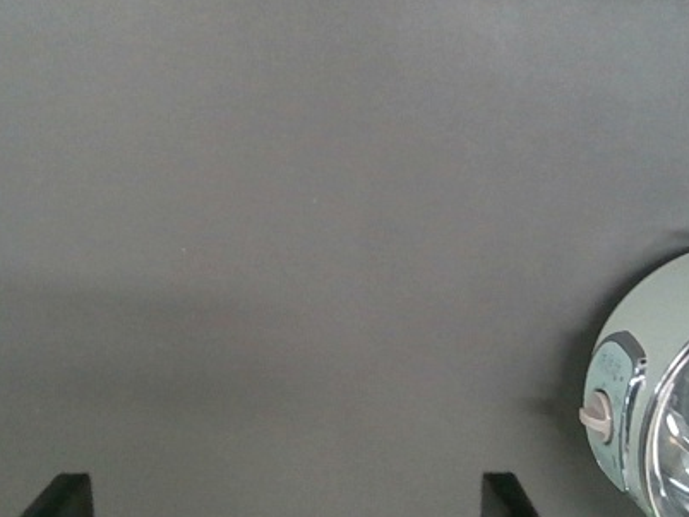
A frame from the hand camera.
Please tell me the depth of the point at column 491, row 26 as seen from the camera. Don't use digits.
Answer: Fifty-three centimetres.
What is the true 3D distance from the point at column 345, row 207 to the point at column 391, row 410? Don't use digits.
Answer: Nineteen centimetres.
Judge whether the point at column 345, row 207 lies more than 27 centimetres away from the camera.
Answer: Yes.
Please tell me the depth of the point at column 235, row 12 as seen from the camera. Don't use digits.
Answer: Fifty-four centimetres.
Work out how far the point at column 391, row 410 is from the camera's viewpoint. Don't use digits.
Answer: Sixty centimetres.
